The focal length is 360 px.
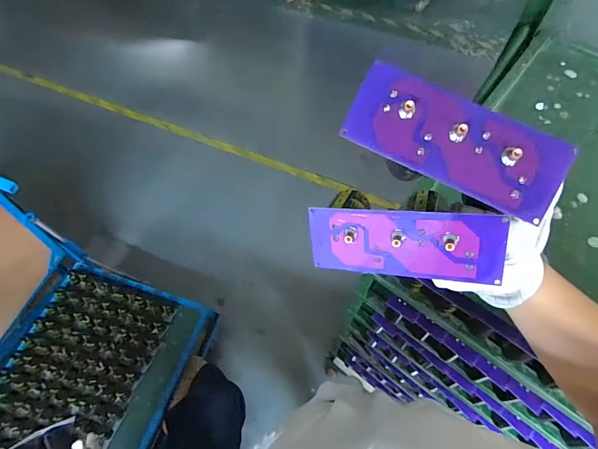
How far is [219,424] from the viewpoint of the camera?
2.767 feet

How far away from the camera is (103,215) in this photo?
70.57 inches

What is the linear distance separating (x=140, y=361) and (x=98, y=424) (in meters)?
0.198

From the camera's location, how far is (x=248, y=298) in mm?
1539

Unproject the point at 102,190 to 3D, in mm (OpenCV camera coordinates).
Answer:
(-1009, -174, 1851)

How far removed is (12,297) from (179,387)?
0.575 m

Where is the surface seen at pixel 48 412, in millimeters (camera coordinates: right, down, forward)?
(-752, 565, 1085)

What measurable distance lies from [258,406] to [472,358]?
3.210 feet

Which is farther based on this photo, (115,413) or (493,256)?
(115,413)

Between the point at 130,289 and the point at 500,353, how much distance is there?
116.2cm

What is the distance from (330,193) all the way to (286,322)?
71.9 cm

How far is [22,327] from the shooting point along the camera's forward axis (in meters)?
1.290

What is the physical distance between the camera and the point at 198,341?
1276 mm

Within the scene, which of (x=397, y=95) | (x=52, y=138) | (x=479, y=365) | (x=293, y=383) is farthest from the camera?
(x=52, y=138)

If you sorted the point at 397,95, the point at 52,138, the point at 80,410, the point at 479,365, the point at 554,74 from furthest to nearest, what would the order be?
the point at 52,138 → the point at 80,410 → the point at 554,74 → the point at 479,365 → the point at 397,95

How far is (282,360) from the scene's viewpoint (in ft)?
4.491

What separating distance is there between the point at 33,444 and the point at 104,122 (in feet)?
6.010

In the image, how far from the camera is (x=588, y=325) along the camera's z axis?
307 mm

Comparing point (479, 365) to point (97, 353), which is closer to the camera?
point (479, 365)

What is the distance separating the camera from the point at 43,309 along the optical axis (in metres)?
1.264

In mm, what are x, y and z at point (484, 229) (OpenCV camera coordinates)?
(124, 3, 241)

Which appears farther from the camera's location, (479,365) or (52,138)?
(52,138)

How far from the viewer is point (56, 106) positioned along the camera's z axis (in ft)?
6.678
